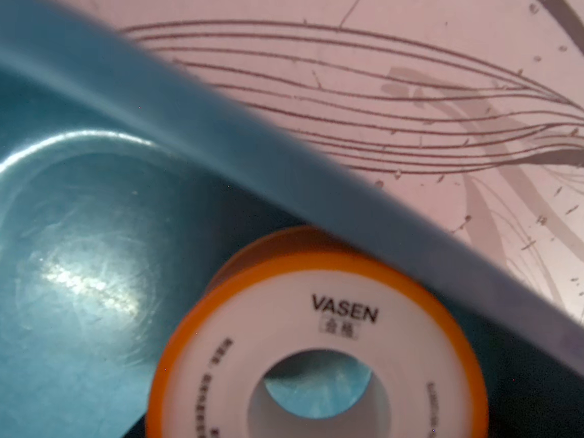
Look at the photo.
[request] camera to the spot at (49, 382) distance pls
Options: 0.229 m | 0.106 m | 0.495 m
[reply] 0.106 m
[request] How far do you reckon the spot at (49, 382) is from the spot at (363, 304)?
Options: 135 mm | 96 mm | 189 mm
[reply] 96 mm
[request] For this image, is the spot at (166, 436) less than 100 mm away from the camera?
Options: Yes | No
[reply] Yes
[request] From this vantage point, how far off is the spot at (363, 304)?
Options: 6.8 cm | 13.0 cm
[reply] 6.8 cm
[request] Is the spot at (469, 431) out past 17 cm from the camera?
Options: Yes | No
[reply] No
